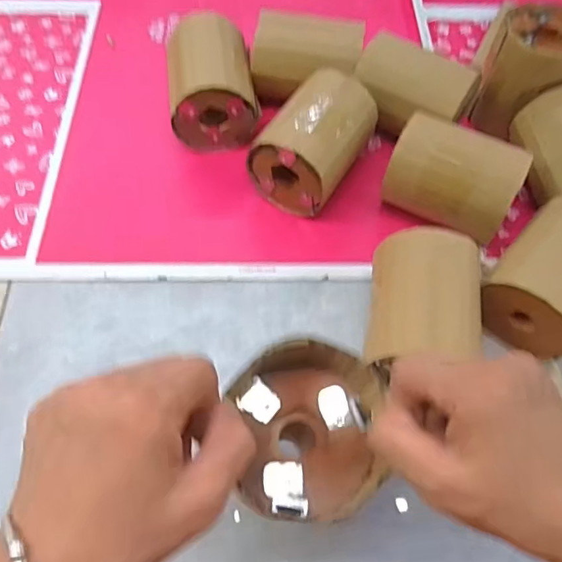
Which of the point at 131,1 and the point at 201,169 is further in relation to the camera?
the point at 131,1

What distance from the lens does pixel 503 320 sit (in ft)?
1.396

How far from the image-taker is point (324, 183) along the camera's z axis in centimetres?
44.8

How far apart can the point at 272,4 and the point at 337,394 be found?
0.612m

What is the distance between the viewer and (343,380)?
279 millimetres

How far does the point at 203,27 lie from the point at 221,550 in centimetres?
47.8

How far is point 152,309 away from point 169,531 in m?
0.285

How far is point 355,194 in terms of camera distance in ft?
1.701

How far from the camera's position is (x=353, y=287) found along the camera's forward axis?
18.14 inches

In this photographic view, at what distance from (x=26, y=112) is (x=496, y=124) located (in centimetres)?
51.7

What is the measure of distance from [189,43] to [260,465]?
0.420 m

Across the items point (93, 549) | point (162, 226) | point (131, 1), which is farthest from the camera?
point (131, 1)

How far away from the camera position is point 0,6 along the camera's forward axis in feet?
2.198

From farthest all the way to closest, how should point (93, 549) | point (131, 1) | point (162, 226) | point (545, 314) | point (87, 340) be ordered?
point (131, 1), point (162, 226), point (87, 340), point (545, 314), point (93, 549)

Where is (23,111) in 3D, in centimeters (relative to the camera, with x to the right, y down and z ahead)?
(-28.9, -19.0, 56.8)

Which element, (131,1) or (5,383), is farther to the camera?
(131,1)

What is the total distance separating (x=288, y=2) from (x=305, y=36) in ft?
0.754

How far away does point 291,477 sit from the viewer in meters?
0.255

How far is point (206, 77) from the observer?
1.593 ft

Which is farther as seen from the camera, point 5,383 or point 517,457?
point 5,383

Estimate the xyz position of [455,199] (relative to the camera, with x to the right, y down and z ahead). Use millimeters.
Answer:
(152, -72, 445)

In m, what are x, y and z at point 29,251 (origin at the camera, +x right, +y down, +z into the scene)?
(-0.239, -0.028, 0.477)

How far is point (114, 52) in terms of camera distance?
0.623 m
